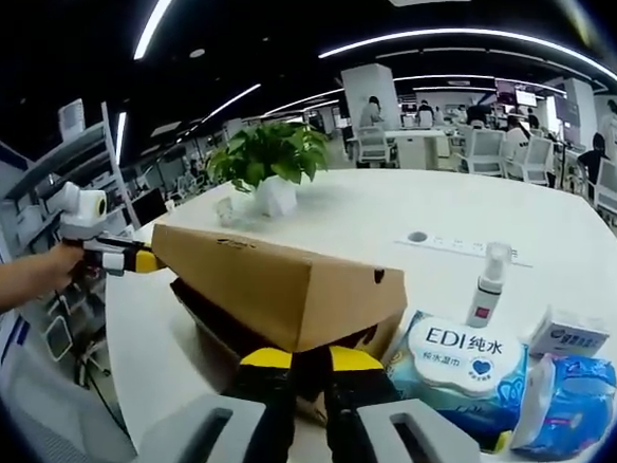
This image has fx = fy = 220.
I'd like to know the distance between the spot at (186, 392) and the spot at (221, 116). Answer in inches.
Approximately 270.7 in.
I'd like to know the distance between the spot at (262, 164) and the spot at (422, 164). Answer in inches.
Approximately 108.4 in.
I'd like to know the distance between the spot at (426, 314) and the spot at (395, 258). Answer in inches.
Approximately 7.3 in.
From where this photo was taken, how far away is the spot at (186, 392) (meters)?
It's about 0.203 m away.
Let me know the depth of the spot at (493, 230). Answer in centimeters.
36.2 cm.
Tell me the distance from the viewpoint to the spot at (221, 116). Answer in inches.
The depth is 219.2 in.
